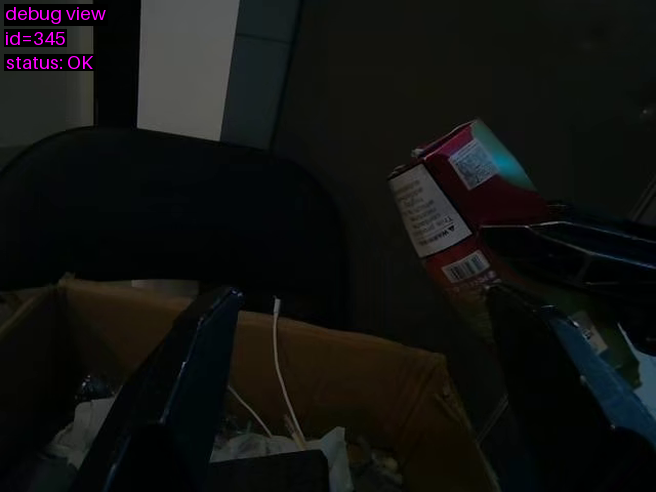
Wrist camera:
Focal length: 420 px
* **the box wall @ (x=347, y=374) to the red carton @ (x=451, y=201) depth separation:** 12 in.
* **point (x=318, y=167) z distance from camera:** 25 in.
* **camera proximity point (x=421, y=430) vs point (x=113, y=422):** Point (x=113, y=422).
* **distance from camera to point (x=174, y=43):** 20 in.
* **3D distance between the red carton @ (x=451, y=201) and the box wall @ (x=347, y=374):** 14 in.
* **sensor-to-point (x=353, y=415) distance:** 21 in.
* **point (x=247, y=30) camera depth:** 20 in.
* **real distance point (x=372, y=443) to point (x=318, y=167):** 16 in.
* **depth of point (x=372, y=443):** 22 in.
